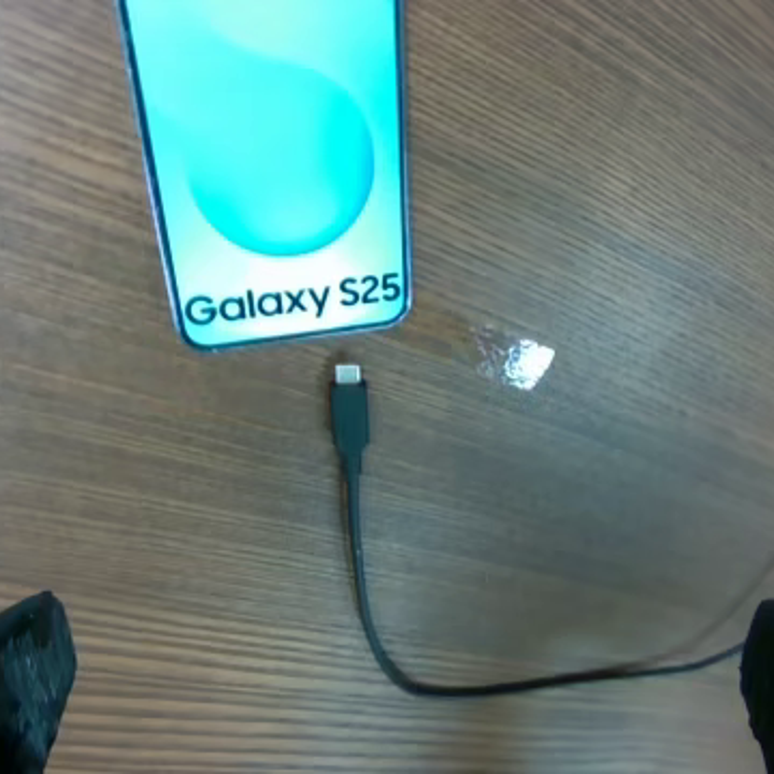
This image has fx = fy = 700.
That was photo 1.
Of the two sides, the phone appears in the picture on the left.
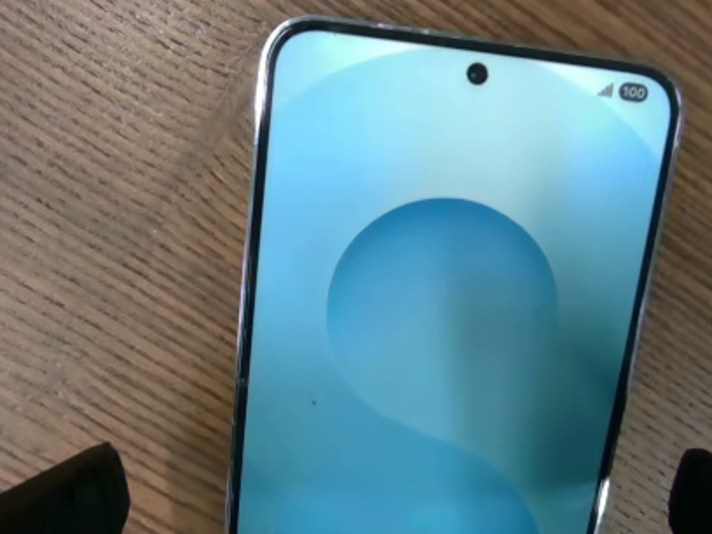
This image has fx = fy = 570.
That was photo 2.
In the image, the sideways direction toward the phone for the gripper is right.
